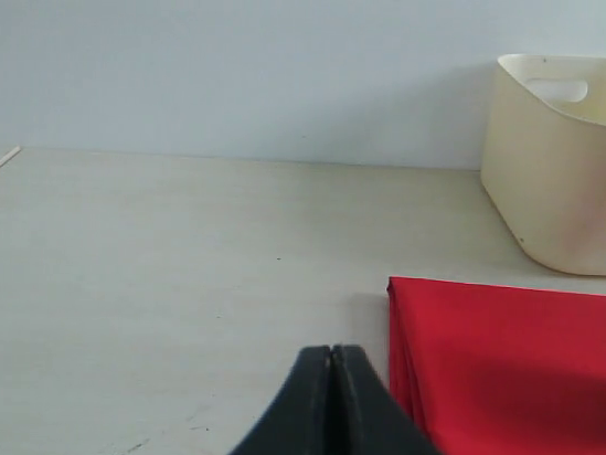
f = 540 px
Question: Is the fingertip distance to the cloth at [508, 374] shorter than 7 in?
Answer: No.

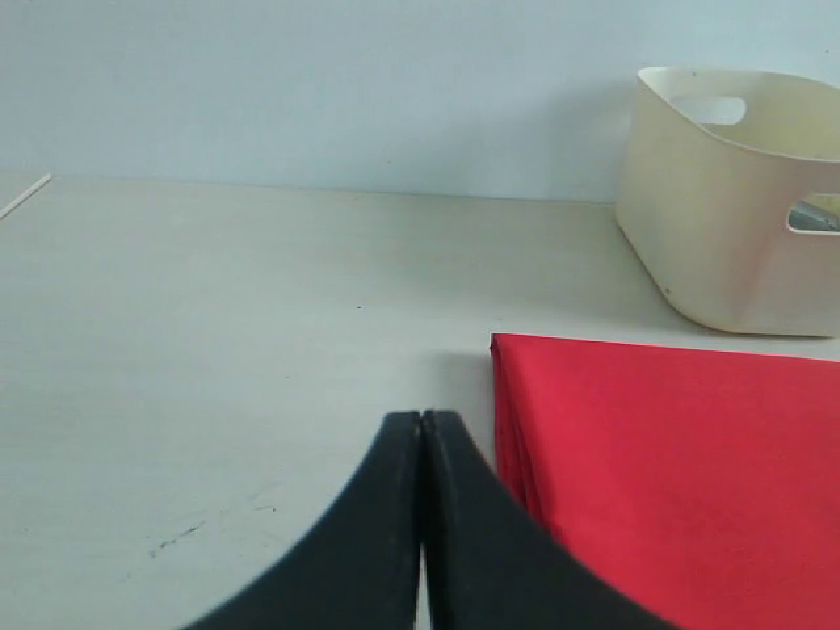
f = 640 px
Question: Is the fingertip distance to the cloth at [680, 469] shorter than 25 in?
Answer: Yes.

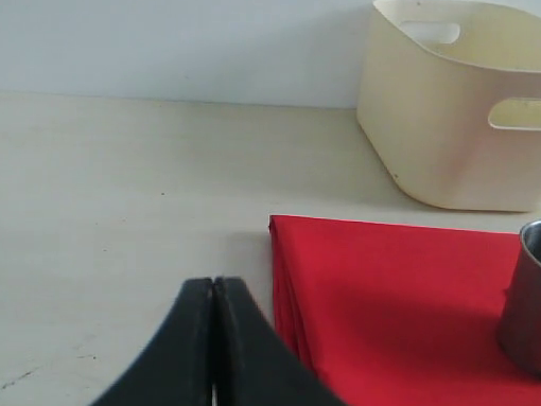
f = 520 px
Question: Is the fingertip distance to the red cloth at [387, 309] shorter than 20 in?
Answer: Yes.

